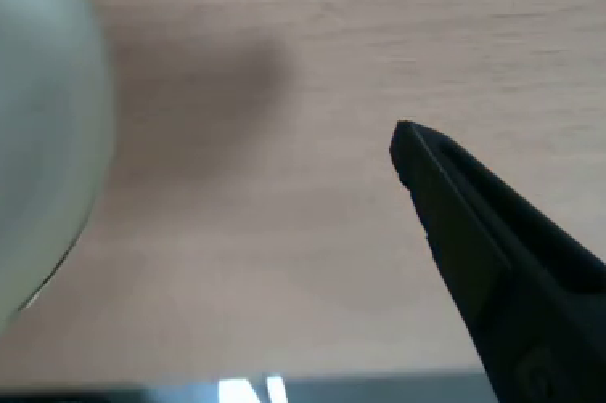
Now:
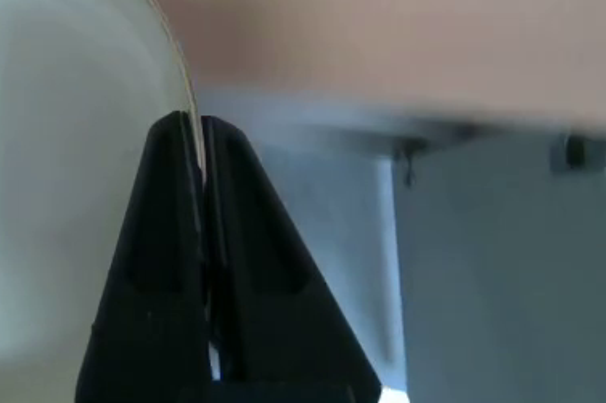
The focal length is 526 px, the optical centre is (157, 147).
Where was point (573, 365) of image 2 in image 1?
out of view
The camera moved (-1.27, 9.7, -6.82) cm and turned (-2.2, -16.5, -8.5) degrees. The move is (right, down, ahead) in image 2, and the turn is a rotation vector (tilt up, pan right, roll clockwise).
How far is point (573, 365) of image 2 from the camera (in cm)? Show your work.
In image 1: out of view, so can't triangulate
Estimated depth: about 36.2 cm
